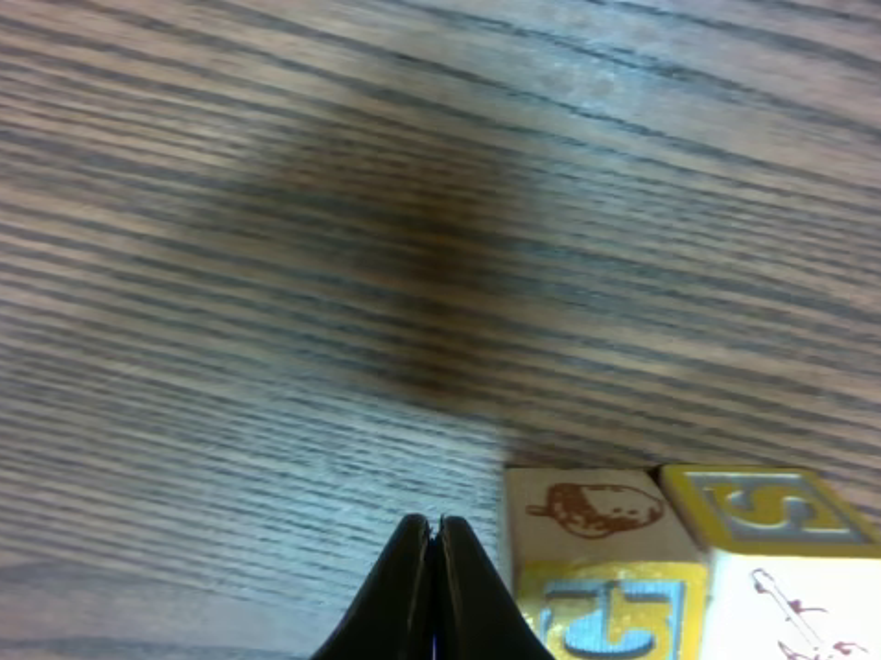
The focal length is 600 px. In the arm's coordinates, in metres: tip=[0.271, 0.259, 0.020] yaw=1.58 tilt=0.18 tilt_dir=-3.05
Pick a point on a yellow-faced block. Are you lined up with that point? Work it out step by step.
Yellow-faced block: pixel (610, 570)
Going straight down, the gripper lands at: (433, 467)
Offset right in the image ≈ 0.027 m
Offset up in the image ≈ -0.001 m
Image right, in the arm's axes = (cos(yaw), sin(yaw)) = (cos(1.58), sin(1.58)) = (-0.009, 1.000)
Image up, in the arm's axes = (-sin(yaw), cos(yaw)) = (-1.000, -0.009)
Move = offset right × image right + offset up × image up = 0.027 × (-0.009, 1.000) + (-0.001) × (-1.000, -0.009) = (0.001, 0.027) m
Target = tip + move = (0.271, 0.259) + (0.001, 0.027) = (0.272, 0.286) m
Distance to move = √(0.001² + 0.027²) = 0.027 m
Lined up (within 0.02 m)? 0.027 ≥ 0.02, so no
